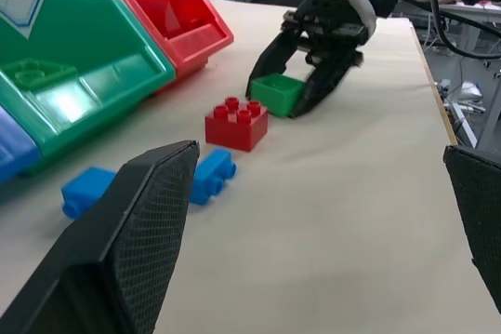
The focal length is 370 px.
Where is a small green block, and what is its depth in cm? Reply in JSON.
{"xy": [277, 91], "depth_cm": 28.5}
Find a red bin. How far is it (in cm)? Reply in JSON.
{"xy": [191, 20], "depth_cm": 38.8}
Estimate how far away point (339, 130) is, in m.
0.281
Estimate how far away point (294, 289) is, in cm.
14.8
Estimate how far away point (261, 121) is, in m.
0.254
